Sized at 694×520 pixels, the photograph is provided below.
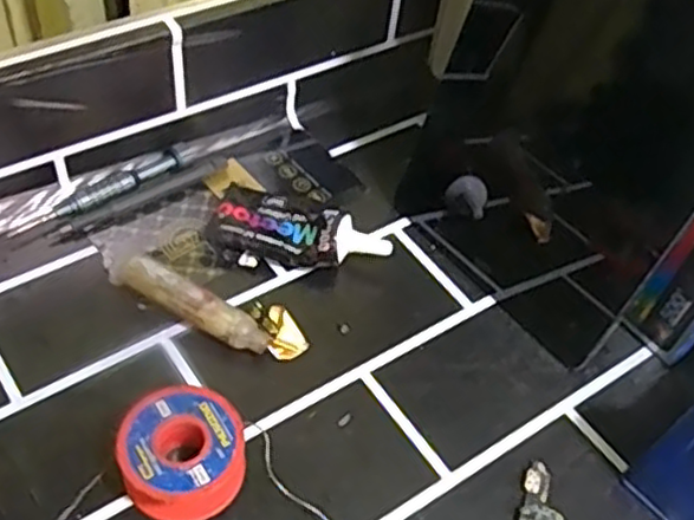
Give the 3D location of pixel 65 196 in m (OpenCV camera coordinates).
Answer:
(-0.161, -0.036, 0.447)

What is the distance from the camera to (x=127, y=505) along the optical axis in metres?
0.344

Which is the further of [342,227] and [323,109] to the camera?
[323,109]

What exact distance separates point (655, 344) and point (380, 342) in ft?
0.488

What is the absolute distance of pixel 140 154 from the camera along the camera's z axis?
0.466 meters

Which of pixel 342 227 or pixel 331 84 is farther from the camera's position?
pixel 331 84

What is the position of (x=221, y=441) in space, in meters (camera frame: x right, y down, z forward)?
(-0.055, 0.079, 0.341)

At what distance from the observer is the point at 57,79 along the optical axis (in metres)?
0.400

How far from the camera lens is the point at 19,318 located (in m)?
0.402

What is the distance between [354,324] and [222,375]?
0.251 feet

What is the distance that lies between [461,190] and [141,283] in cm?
21.3

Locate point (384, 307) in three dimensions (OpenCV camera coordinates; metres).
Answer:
(0.020, 0.027, 0.437)

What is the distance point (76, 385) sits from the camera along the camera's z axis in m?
0.381

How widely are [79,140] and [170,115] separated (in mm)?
55

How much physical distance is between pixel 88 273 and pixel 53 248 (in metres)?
0.024

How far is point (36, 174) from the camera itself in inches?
16.99

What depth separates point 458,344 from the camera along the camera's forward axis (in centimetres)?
42.2

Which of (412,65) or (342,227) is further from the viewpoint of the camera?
(412,65)

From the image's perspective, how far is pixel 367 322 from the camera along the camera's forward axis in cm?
42.7

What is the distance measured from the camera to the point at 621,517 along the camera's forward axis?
1.202 feet

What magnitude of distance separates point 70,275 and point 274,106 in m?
0.167
